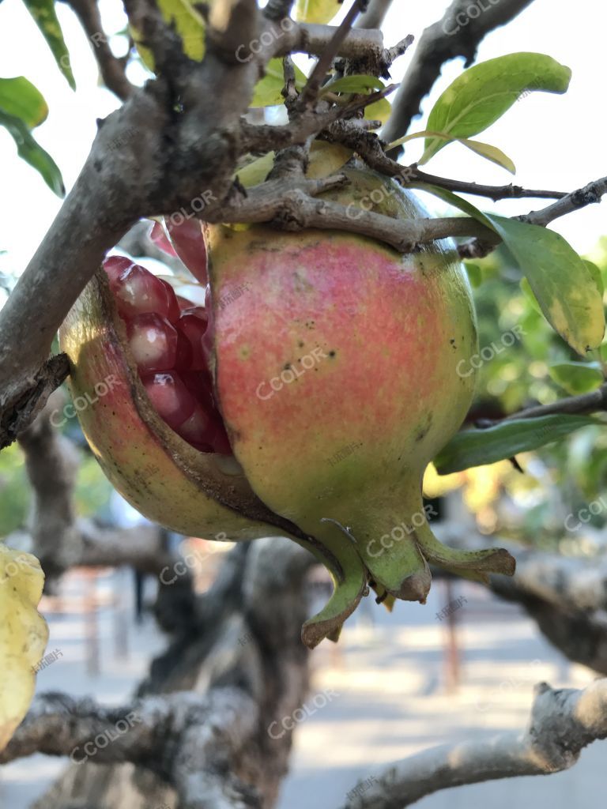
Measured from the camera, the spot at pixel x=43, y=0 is 28 centimeters away.
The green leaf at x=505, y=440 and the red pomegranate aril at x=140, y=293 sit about 11 centimeters from each other.
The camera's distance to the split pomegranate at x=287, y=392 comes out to 23 centimeters.
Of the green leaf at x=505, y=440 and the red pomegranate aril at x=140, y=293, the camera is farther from the green leaf.
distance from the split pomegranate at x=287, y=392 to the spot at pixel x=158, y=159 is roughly 5 centimeters
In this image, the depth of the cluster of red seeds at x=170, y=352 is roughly 26 centimeters.
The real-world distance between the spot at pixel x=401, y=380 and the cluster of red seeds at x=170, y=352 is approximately 5 centimeters.
